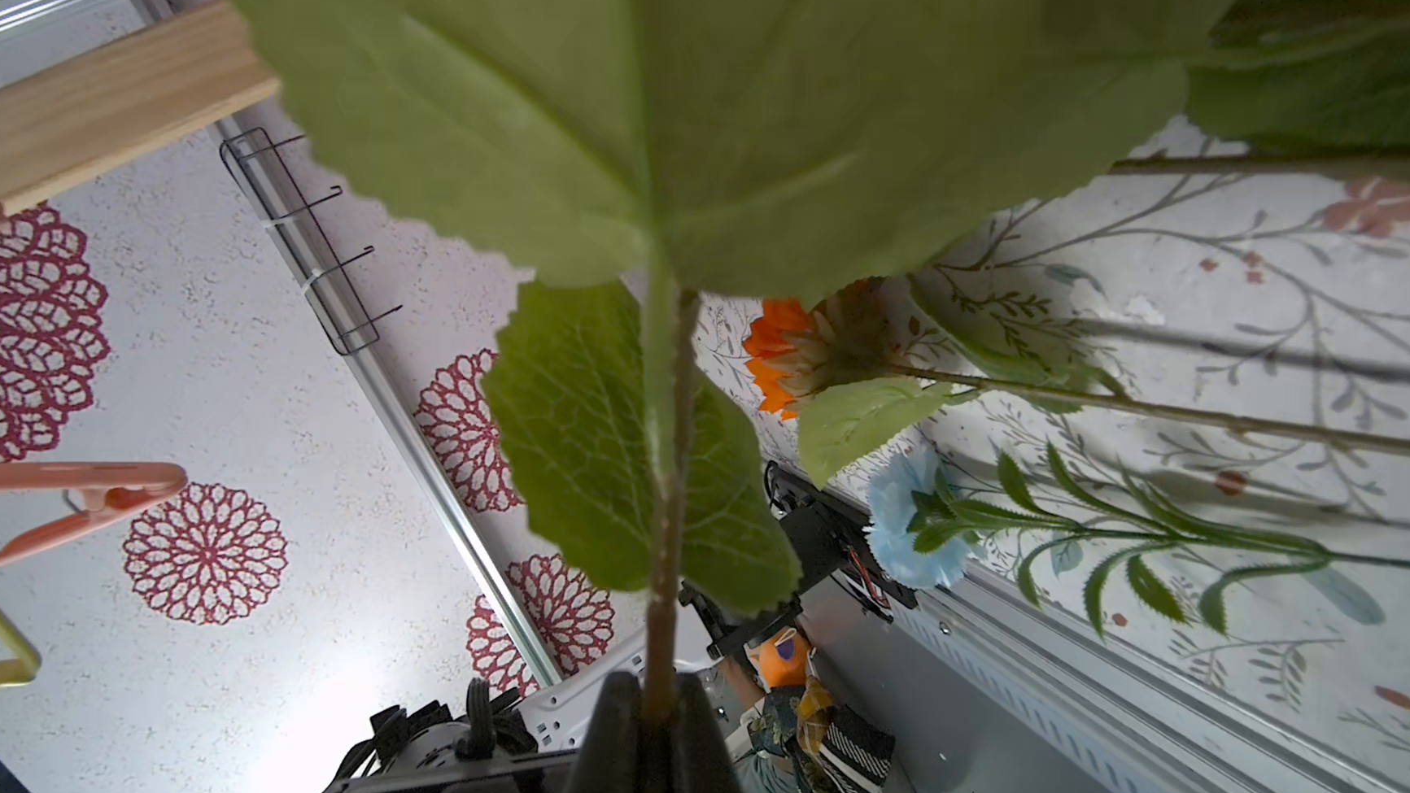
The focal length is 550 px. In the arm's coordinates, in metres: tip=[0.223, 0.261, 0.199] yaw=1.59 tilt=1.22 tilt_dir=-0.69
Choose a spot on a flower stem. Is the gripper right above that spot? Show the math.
Flower stem: at (1132, 407)
Where the gripper would land: (1392, 226)
Gap right in the picture ≈ 0.016 m, after correcting for the viewing angle (in raw pixels, the point is left of the landing spot)
Gap up in the picture ≈ -0.082 m
Picture right, in the arm's axes = (cos(yaw), sin(yaw)) = (cos(1.59), sin(1.59)) = (-0.019, 1.000)
Picture up, in the arm's axes = (-sin(yaw), cos(yaw)) = (-1.000, -0.019)
Move = gap right × picture right + gap up × picture up = 0.016 × (-0.019, 1.000) + (-0.082) × (-1.000, -0.019) = (0.082, 0.018) m
Target = tip + move = (0.223, 0.261) + (0.082, 0.018) = (0.305, 0.279) m
Length of the move = √(0.082² + 0.018²) = 0.084 m
Lined up (within 0.02 m)? 0.084 ≥ 0.02, so no
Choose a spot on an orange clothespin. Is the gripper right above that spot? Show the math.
Orange clothespin: at (124, 488)
Where the gripper would land: (1392, 226)
Gap right in the picture ≈ -0.139 m
Gap up in the picture ≈ -0.098 m
Picture right, in the arm's axes = (cos(yaw), sin(yaw)) = (cos(1.59), sin(1.59)) = (-0.019, 1.000)
Picture up, in the arm's axes = (-sin(yaw), cos(yaw)) = (-1.000, -0.019)
Move = gap right × picture right + gap up × picture up = -0.139 × (-0.019, 1.000) + (-0.098) × (-1.000, -0.019) = (0.101, -0.137) m
Target = tip + move = (0.223, 0.261) + (0.101, -0.137) = (0.324, 0.124) m
Length of the move = √(0.101² + (-0.137)²) = 0.170 m
Lined up (within 0.02 m)? 0.170 ≥ 0.02, so no
